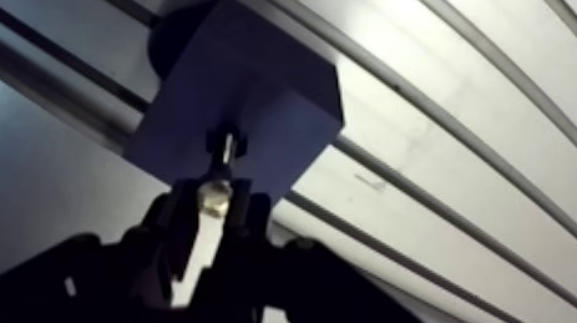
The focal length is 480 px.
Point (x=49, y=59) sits 26 cm from the camera.
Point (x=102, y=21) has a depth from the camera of 25 cm.
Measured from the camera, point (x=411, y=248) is 33 cm away.
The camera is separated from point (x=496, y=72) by 26 cm.
